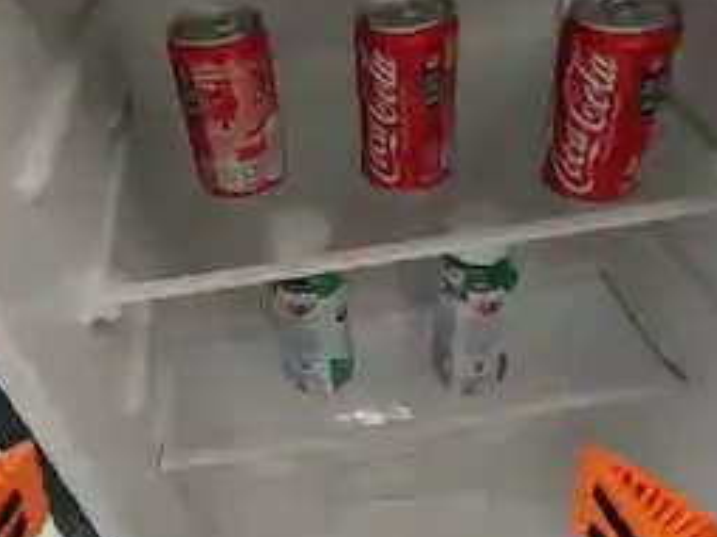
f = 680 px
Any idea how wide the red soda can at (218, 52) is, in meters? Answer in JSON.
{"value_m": 0.053}
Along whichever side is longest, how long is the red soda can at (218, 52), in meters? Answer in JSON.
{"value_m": 0.107}
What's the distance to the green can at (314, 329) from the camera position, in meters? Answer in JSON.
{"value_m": 0.491}
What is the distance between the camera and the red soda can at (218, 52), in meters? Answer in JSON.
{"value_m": 0.368}
